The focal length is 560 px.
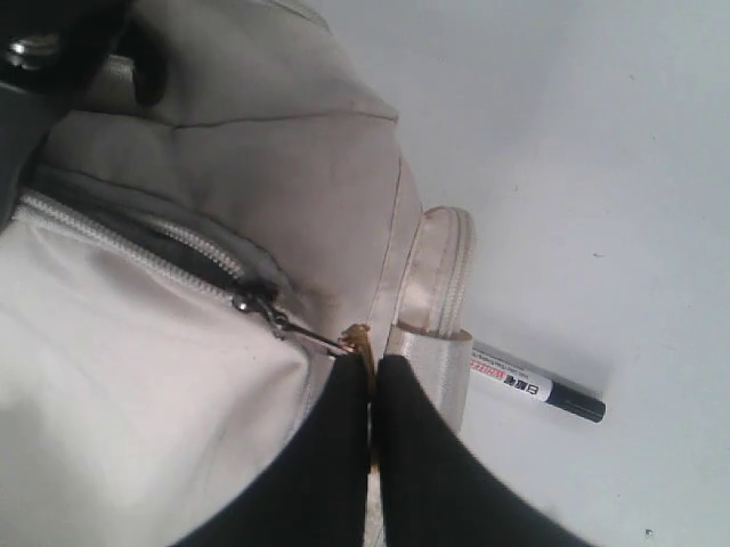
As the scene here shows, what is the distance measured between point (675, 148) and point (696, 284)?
0.282ft

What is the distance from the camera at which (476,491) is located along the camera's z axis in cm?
6.9

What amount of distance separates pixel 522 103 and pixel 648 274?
134mm

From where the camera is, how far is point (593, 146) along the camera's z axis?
36.2cm

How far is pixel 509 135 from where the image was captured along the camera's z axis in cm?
36.8

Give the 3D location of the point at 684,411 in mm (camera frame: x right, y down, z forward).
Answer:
(195, 100, 344)

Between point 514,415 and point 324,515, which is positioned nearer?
point 324,515

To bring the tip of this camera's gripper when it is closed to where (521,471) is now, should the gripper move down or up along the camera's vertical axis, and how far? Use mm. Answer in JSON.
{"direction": "down", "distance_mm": 105}

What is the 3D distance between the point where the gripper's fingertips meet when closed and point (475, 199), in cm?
26.3

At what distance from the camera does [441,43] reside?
1.238 feet

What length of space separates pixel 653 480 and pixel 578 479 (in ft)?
0.14

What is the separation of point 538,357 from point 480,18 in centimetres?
22.5

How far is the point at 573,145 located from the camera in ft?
1.19

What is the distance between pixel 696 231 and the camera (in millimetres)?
353

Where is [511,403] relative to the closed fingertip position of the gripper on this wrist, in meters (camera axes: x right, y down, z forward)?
(0.090, 0.065, 0.232)

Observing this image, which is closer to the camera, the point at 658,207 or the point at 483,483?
the point at 483,483

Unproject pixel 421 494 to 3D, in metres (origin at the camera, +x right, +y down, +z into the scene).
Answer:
(0.007, 0.031, 0.070)

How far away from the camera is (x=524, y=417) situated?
1.149 ft

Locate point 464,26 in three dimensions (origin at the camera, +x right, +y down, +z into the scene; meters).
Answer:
(0.068, -0.148, 0.377)

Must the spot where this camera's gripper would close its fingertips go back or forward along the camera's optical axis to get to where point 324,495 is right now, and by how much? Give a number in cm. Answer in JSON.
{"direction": "back", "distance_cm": 5.0}

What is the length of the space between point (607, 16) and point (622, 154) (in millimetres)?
92

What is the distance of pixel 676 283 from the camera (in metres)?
0.35

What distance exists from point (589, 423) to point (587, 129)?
185 millimetres

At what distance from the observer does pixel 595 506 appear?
0.34 m

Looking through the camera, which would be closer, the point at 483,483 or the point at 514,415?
the point at 483,483
